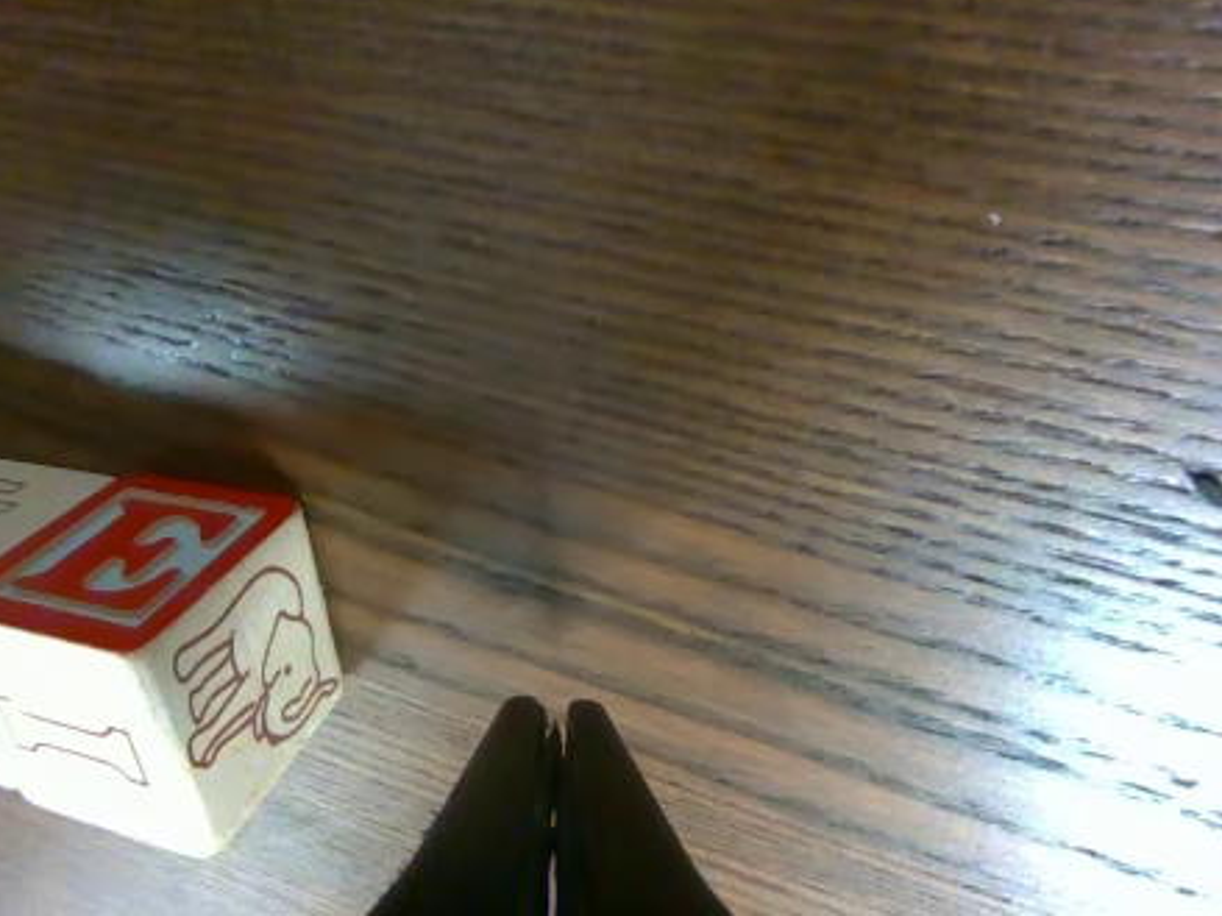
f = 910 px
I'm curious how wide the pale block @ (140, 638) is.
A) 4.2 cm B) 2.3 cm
A)
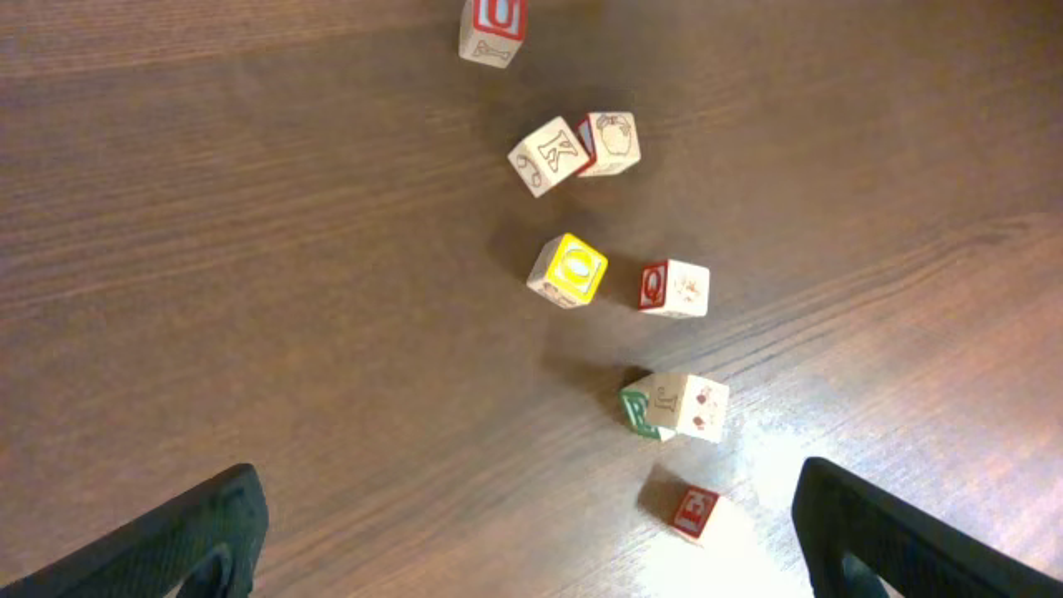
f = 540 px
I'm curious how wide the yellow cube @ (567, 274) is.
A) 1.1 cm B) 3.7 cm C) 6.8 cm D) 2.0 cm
B)
